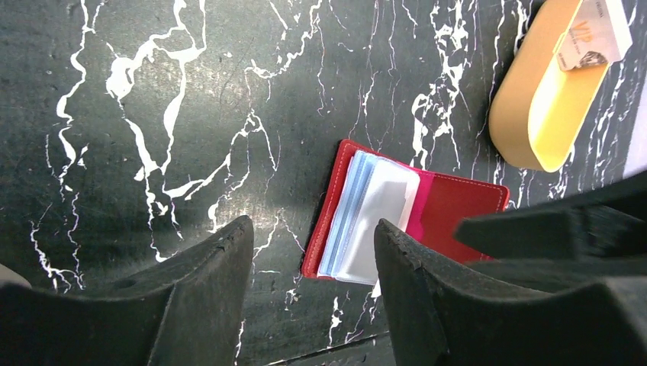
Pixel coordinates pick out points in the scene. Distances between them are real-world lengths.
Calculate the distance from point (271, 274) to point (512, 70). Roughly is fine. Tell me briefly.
Roughly 30cm in a straight line.
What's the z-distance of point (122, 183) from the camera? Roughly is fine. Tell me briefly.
I'd estimate 17cm.
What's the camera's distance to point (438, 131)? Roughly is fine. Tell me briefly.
Point (438, 131) sits about 29cm away.
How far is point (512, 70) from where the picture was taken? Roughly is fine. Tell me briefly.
Close to 32cm.
